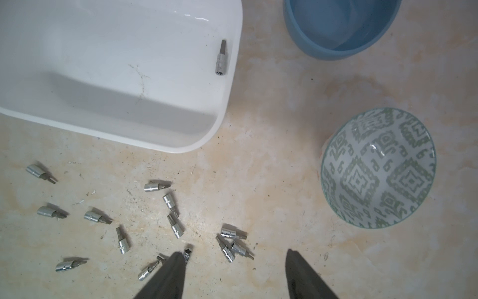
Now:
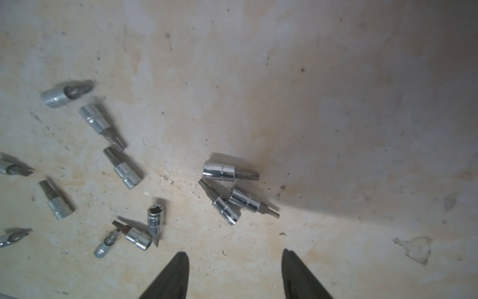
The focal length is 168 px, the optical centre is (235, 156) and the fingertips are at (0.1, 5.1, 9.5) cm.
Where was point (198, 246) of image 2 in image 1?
[206, 275]
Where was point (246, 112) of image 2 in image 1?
[244, 208]
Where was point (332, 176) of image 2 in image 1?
[279, 240]
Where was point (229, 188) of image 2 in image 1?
[230, 242]
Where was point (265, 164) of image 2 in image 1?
[249, 231]
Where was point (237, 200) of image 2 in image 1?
[234, 249]
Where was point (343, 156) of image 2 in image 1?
[283, 232]
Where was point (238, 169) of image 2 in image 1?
[237, 233]
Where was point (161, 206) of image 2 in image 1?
[190, 249]
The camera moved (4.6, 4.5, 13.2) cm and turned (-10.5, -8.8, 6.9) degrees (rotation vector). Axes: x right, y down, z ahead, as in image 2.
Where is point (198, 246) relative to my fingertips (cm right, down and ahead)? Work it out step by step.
Match in image 1: (206, 275)
Lens distortion: small
Corrected for the turn = (206, 275) rotated by (10.5, 8.8, -6.9) degrees = (245, 234)
Disparity in x = 245 - 198 = 47 px
Pixels from centre = 245 - 235 = 10 px
Depth = (focal length * move right - pixels from centre * move ahead) / disparity = (168 * 4.6 - 10 * 13.2) / 47 = (772.8 - 132) / 47 = 640.8 / 47 = 13.6 cm
Right of the camera ≈ -3.1 cm
Down from the camera ≈ 6.8 cm
From the fingertips = (right, down, depth) - fingertips = (-3.1, 6.8, 13.6) - (0.1, 5.1, 9.5) = (-3.2, 1.7, 4.1) cm
Between the fingers? no
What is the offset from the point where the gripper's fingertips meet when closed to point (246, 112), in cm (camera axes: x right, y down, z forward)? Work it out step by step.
Match in image 1: (244, 208)
Lens distortion: small, but non-square pixels can throw off triangulation
Depth ≈ 10.4 cm
Right of the camera ≈ 0.7 cm
Down from the camera ≈ -2.5 cm
From the fingertips = (right, down, depth) - fingertips = (0.7, -2.5, 10.4) - (0.1, 5.1, 9.5) = (0.6, -7.6, 0.9) cm
Between the fingers? no
